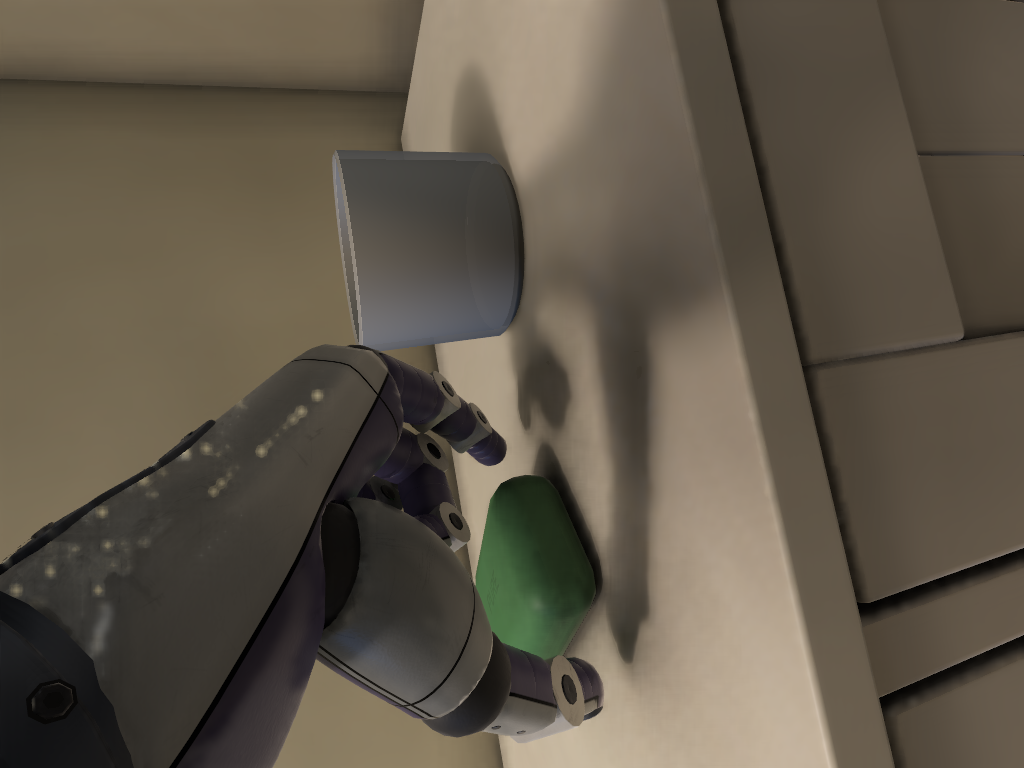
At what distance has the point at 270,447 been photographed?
3.67 inches

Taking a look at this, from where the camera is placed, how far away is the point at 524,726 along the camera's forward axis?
126mm

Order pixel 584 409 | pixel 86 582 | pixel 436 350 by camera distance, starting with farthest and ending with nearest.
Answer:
pixel 436 350
pixel 584 409
pixel 86 582

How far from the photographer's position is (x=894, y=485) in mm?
115

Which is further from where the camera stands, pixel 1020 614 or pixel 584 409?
pixel 584 409

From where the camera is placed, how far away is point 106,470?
33.0 cm

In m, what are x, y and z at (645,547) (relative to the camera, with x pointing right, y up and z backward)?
(0.037, -0.045, -0.148)

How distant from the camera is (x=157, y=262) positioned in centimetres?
35.6

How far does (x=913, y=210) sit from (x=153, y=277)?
15.79 inches

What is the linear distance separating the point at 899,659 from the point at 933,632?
0.011 meters

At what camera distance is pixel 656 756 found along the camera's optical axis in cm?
15.8

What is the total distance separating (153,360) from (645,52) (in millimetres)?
350

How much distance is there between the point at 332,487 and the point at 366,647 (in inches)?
1.10

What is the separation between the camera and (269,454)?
0.092m

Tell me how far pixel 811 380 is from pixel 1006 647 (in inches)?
3.06

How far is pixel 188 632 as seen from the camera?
0.214 ft

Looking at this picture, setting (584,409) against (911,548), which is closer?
(911,548)

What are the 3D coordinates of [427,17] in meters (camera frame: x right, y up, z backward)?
(-0.046, 0.198, -0.291)

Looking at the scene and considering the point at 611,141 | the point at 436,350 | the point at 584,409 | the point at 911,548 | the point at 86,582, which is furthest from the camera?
the point at 436,350

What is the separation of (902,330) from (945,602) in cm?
5.9

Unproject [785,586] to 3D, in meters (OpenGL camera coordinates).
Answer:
(0.051, -0.038, -0.101)

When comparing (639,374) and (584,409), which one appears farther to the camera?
(584,409)

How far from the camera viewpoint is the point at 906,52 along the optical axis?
0.147m
